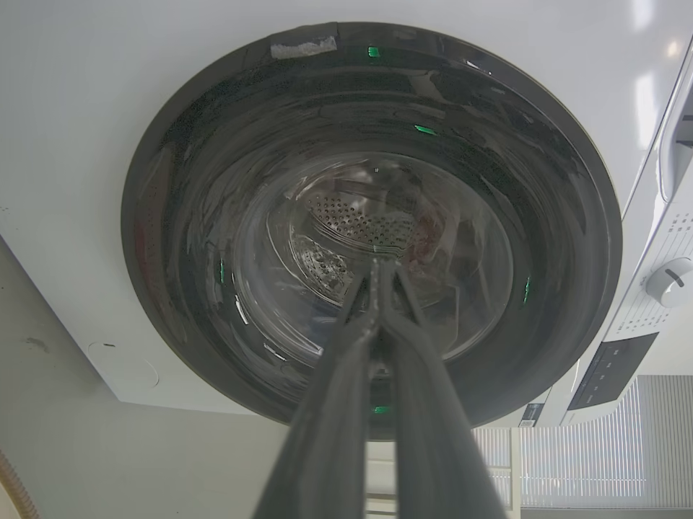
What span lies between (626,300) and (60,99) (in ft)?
2.060

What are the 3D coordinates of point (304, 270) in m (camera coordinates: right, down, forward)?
(-0.051, 0.013, 0.463)

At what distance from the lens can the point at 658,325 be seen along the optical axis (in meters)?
0.407

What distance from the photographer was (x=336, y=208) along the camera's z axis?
1.354ft

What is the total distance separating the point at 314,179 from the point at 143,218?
0.541 ft

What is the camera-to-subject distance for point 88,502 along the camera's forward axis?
2.049 ft

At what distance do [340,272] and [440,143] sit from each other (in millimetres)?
223

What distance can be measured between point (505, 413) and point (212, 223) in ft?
1.328

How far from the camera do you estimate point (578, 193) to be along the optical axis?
0.908ft

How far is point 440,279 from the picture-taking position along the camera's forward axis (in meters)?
0.429

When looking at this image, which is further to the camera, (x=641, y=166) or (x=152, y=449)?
(x=152, y=449)

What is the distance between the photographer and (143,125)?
0.348m

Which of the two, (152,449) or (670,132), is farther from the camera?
(152,449)

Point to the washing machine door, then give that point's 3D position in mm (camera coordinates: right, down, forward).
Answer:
(167,216), at (-168, -41, 356)

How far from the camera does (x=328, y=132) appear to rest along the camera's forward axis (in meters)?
0.305

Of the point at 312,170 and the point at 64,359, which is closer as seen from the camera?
the point at 312,170

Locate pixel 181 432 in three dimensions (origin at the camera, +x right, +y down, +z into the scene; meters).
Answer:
(-0.370, 0.391, 0.856)

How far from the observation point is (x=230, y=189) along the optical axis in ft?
1.137
